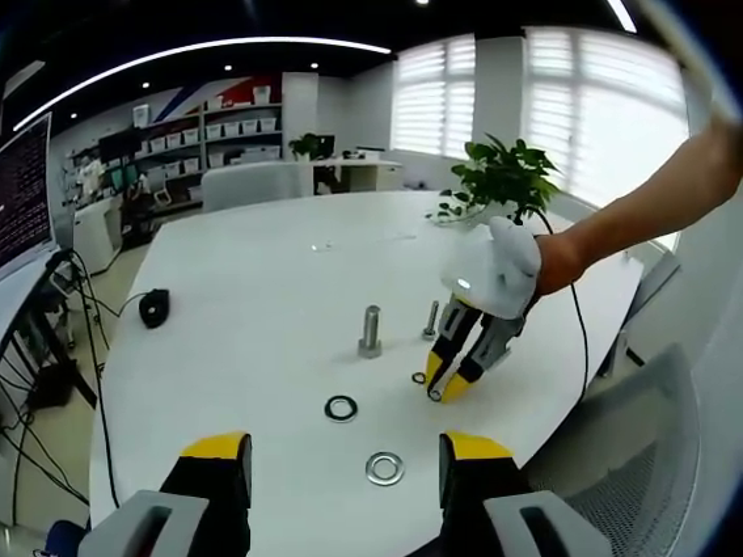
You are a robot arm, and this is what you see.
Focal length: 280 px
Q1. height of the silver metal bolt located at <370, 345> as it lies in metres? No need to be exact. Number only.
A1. 0.07

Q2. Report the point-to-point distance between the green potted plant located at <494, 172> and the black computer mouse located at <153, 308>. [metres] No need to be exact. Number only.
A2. 1.05

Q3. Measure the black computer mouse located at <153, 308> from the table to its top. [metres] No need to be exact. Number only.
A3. 0.03

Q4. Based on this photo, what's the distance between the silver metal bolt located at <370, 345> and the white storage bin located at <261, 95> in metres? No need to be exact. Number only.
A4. 5.07

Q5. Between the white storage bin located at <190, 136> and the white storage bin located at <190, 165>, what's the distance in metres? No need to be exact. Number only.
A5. 0.52

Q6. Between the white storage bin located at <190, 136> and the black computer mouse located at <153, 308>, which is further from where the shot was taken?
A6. white storage bin

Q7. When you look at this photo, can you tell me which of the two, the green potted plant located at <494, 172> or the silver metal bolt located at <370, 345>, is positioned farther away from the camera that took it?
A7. green potted plant

